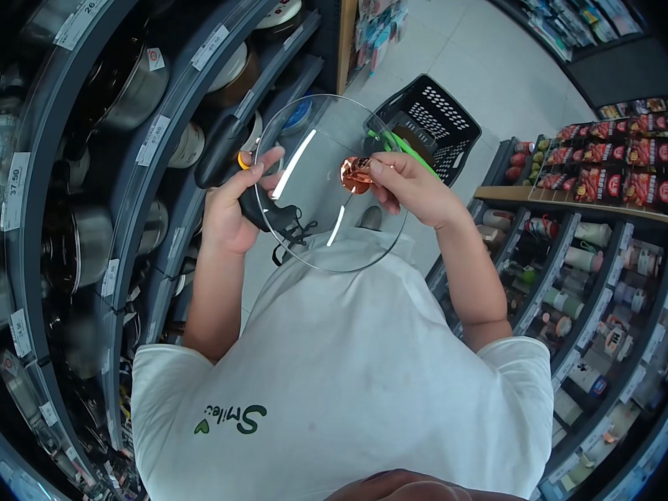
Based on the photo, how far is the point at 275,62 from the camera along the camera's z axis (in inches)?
22.51

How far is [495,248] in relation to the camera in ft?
3.663

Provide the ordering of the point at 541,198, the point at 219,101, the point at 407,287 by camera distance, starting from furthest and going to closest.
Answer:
the point at 541,198 → the point at 219,101 → the point at 407,287

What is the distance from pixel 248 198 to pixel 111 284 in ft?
1.410

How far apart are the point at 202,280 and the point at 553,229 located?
1172 mm

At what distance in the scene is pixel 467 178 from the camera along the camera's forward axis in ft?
4.569

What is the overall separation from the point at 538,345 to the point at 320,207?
1.389m

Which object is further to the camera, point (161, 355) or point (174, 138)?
point (174, 138)

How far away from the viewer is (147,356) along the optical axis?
0.803ft

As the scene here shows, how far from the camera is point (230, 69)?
0.484 m

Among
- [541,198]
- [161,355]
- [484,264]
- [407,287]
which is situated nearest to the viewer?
[161,355]

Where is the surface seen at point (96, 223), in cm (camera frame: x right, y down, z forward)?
(-47.5, -5.5, 34.8)

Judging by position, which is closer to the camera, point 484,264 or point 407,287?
point 484,264

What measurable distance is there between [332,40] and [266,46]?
0.353 m

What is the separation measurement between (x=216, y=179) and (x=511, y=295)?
3.733ft

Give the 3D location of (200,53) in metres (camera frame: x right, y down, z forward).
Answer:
(-0.236, -0.358, 0.314)

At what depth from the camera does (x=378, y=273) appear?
0.372 m

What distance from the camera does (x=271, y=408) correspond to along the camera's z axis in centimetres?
18.8

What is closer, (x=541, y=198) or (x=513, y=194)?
(x=541, y=198)

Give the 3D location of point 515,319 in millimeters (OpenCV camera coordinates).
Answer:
(691, 259, 767)

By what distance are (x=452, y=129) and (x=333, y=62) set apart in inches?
25.08

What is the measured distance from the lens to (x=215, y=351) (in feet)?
1.100

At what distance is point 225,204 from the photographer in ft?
0.869
